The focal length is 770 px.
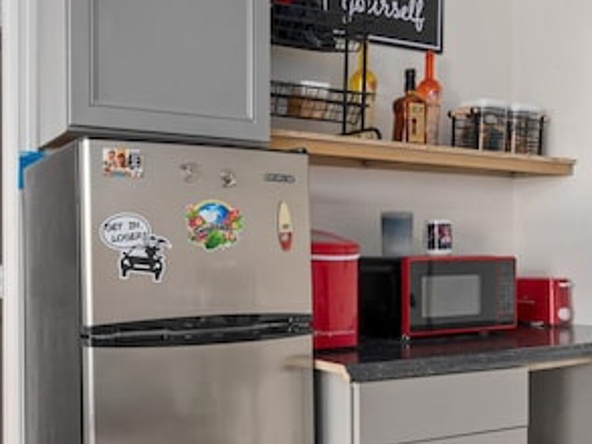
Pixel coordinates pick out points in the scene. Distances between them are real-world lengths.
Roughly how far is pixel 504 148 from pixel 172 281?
1.46 meters

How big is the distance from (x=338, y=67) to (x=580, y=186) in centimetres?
93

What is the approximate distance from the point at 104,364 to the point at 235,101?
70cm

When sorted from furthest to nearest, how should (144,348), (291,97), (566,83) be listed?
(566,83)
(291,97)
(144,348)

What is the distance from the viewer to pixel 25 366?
200 centimetres

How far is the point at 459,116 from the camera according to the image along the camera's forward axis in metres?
2.61

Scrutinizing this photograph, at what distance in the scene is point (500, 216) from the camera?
9.48 feet

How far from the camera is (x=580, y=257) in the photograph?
269 centimetres

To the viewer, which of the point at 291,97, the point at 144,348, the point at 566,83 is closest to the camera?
the point at 144,348

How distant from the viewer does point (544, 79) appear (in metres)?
2.85

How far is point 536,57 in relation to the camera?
9.44ft

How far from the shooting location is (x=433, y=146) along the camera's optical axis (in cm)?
246

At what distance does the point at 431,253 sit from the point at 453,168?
0.35m

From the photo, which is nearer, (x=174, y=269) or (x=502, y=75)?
(x=174, y=269)

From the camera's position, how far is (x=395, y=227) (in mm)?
2460

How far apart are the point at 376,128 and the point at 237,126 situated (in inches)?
31.8

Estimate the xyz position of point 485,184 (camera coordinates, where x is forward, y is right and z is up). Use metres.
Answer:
(2.87, 0.68, 0.13)

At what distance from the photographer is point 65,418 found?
1.67 m

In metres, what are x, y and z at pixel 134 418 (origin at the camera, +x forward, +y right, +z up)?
(1.56, -0.34, -0.41)

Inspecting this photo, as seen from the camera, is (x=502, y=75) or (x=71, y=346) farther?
(x=502, y=75)

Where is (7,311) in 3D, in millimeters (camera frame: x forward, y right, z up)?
(2035, -790, -245)

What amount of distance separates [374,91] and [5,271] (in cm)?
128
